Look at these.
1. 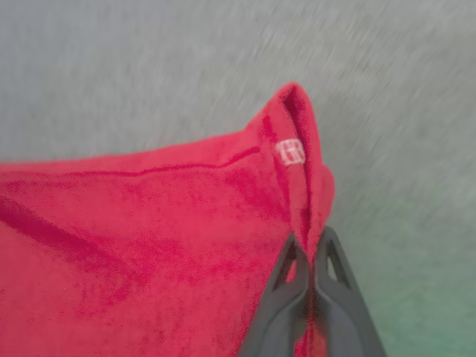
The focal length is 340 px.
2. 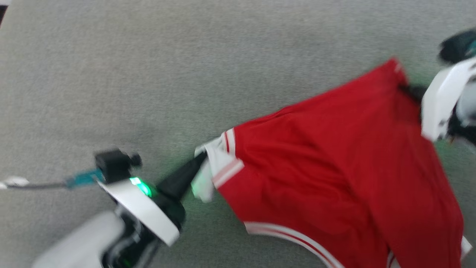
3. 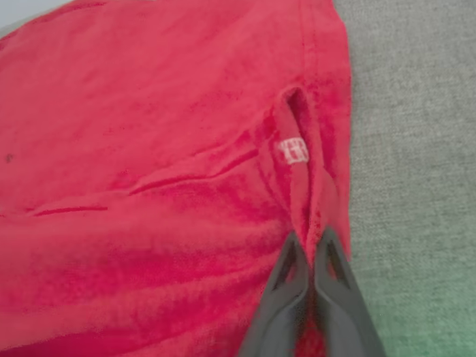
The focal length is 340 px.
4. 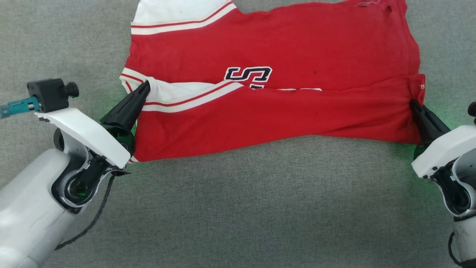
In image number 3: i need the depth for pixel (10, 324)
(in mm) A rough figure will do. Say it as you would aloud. One hundred twenty-seven millimetres
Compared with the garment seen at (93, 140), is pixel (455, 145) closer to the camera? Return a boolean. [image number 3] True
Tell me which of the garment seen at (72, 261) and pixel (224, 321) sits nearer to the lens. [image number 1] Pixel (224, 321)
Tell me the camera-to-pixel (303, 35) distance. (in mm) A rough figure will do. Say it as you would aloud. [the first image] One hundred forty-nine millimetres
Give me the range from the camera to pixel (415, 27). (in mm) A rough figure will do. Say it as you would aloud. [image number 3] One hundred thirty-seven millimetres
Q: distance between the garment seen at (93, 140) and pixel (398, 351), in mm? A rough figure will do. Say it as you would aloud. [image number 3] One hundred forty-three millimetres
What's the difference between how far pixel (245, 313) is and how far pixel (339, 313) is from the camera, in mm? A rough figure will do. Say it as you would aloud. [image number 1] Fifty-seven millimetres
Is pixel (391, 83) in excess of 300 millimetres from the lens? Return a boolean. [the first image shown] False
